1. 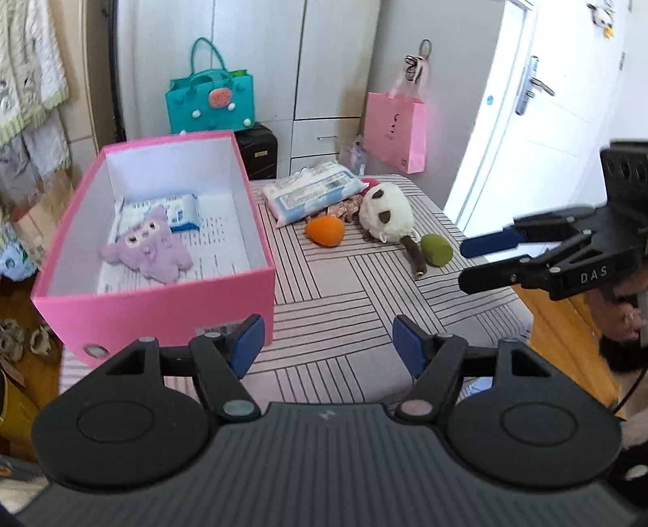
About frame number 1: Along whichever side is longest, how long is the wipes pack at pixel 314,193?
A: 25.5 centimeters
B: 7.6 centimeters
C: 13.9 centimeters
C

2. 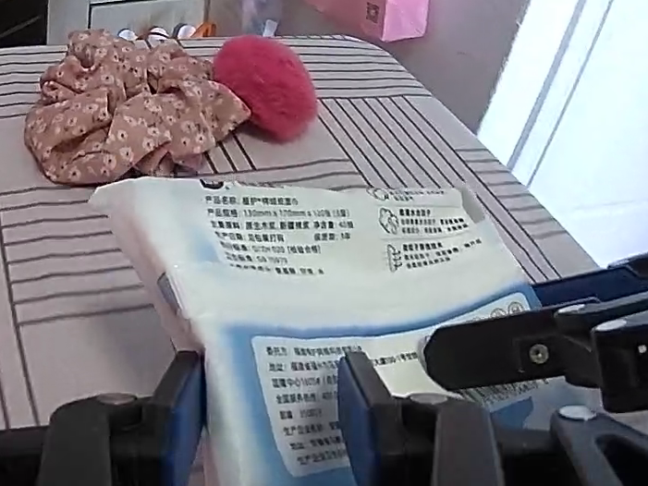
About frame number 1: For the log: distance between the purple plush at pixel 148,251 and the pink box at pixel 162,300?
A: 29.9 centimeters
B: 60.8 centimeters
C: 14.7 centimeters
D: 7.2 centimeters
C

